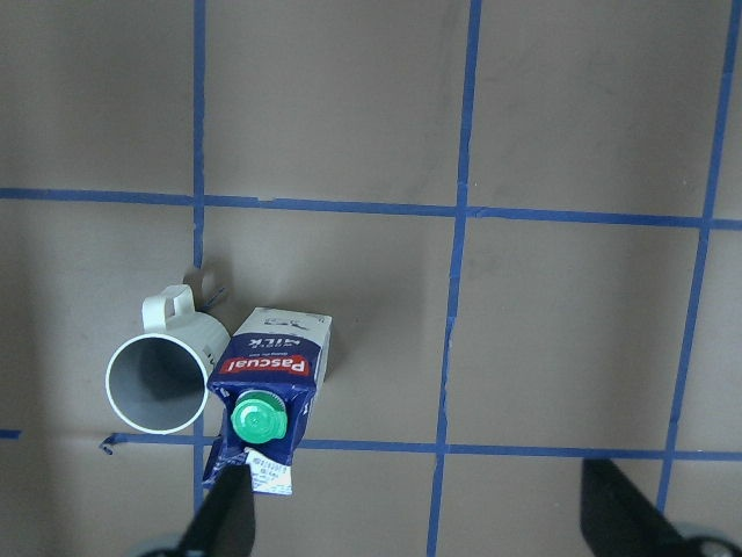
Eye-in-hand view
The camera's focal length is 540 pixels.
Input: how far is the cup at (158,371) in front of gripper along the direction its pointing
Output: ~0.339 meters
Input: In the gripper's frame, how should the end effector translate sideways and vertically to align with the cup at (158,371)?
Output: left by 0.215 meters and down by 0.068 meters
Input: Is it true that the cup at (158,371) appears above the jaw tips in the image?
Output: yes
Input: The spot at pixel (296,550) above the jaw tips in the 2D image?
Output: no
